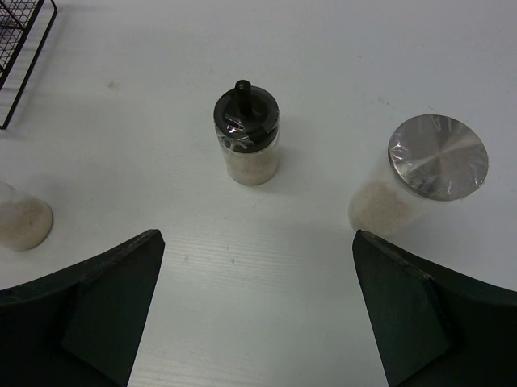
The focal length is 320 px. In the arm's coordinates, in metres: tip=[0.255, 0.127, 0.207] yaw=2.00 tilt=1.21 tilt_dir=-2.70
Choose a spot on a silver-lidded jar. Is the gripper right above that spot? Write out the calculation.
Silver-lidded jar: pixel (429, 173)
Where the gripper would land: (266, 279)
Error right in the picture: about 0.117 m
Error up in the picture: about 0.056 m
Picture right, in the arm's axes = (cos(yaw), sin(yaw)) = (cos(2.00), sin(2.00)) = (-0.416, 0.909)
Picture up, in the arm's axes = (-sin(yaw), cos(yaw)) = (-0.909, -0.416)
Move = error right * picture right + error up * picture up = 0.117 * (-0.416, 0.909) + 0.056 * (-0.909, -0.416) = (-0.100, 0.083) m
Target = tip + move = (0.255, 0.127) + (-0.100, 0.083) = (0.155, 0.210) m
Length of the move = sqrt((-0.100)^2 + 0.083^2) = 0.130 m
Lined up (within 0.02 m)? 0.130 >= 0.02, so no
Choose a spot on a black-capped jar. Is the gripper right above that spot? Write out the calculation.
Black-capped jar: pixel (248, 139)
Where the gripper would land: (266, 279)
Error right in the picture: about -0.012 m
Error up in the picture: about 0.112 m
Picture right, in the arm's axes = (cos(yaw), sin(yaw)) = (cos(2.00), sin(2.00)) = (-0.416, 0.909)
Picture up, in the arm's axes = (-sin(yaw), cos(yaw)) = (-0.909, -0.416)
Move = error right * picture right + error up * picture up = -0.012 * (-0.416, 0.909) + 0.112 * (-0.909, -0.416) = (-0.097, -0.058) m
Target = tip + move = (0.255, 0.127) + (-0.097, -0.058) = (0.158, 0.069) m
Length of the move = sqrt((-0.097)^2 + (-0.058)^2) = 0.113 m
Lined up (within 0.02 m)? 0.113 >= 0.02, so no
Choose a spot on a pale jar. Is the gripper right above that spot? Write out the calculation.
Pale jar: pixel (22, 216)
Where the gripper would land: (266, 279)
Error right in the picture: about -0.259 m
Error up in the picture: about 0.061 m
Picture right, in the arm's axes = (cos(yaw), sin(yaw)) = (cos(2.00), sin(2.00)) = (-0.416, 0.909)
Picture up, in the arm's axes = (-sin(yaw), cos(yaw)) = (-0.909, -0.416)
Move = error right * picture right + error up * picture up = -0.259 * (-0.416, 0.909) + 0.061 * (-0.909, -0.416) = (0.052, -0.261) m
Target = tip + move = (0.255, 0.127) + (0.052, -0.261) = (0.307, -0.134) m
Length of the move = sqrt(0.052^2 + (-0.261)^2) = 0.266 m
Lined up (within 0.02 m)? 0.266 >= 0.02, so no
